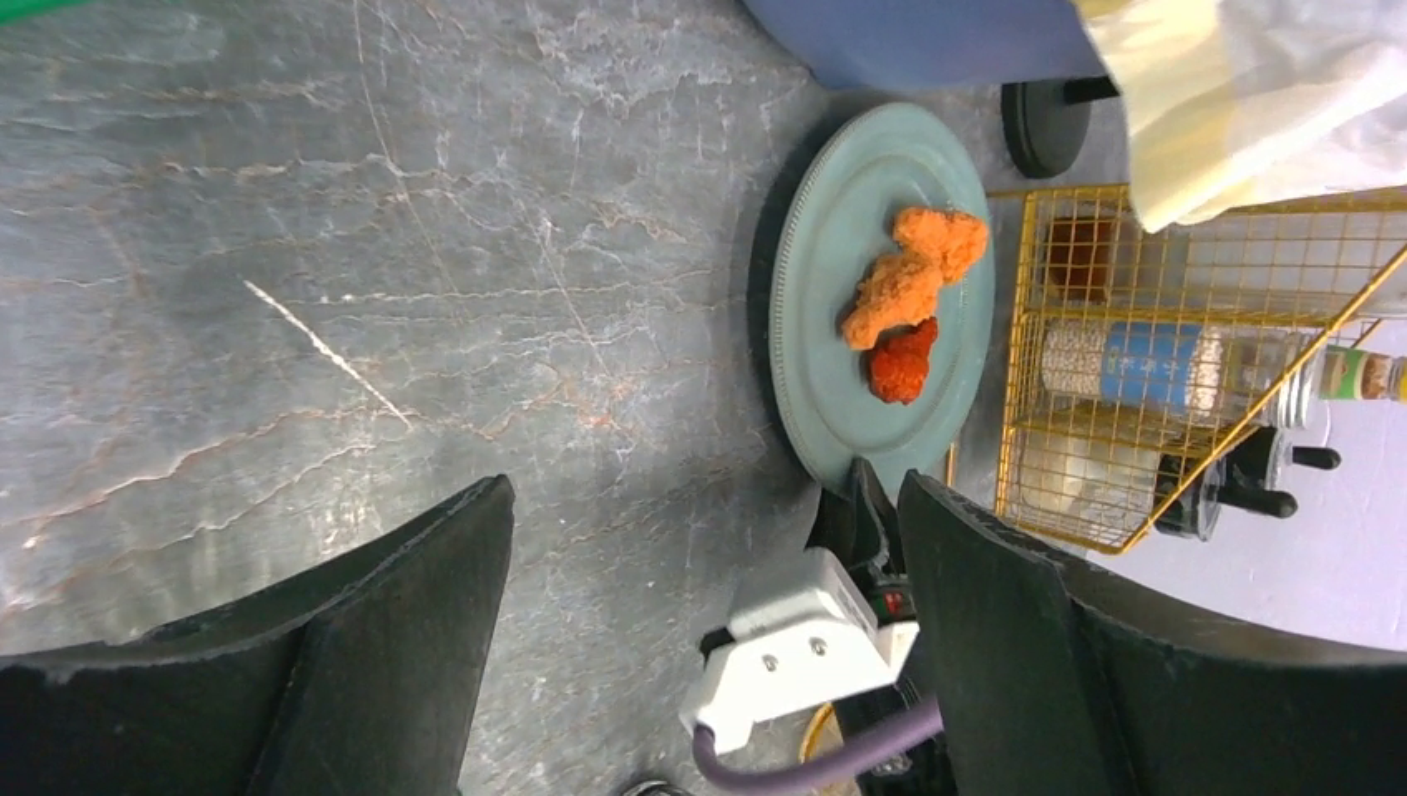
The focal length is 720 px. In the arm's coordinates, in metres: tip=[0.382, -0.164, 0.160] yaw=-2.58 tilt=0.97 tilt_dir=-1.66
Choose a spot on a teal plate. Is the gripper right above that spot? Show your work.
Teal plate: pixel (891, 165)
Where the gripper would land: (436, 407)
Error right in the picture ≈ 0.244 m
Error up in the picture ≈ 0.109 m
Picture right, in the arm's axes = (cos(yaw), sin(yaw)) = (cos(-2.58), sin(-2.58)) = (-0.846, -0.533)
Picture up, in the arm's axes = (-sin(yaw), cos(yaw)) = (0.533, -0.846)
Move = error right × picture right + error up × picture up = 0.244 × (-0.846, -0.533) + 0.109 × (0.533, -0.846) = (-0.148, -0.222) m
Goal = tip + move = (0.382, -0.164) + (-0.148, -0.222) = (0.234, -0.386) m
Length of the move = √((-0.148)² + (-0.222)²) = 0.267 m
Lined up (within 0.02 m)? 0.267 ≥ 0.02, so no
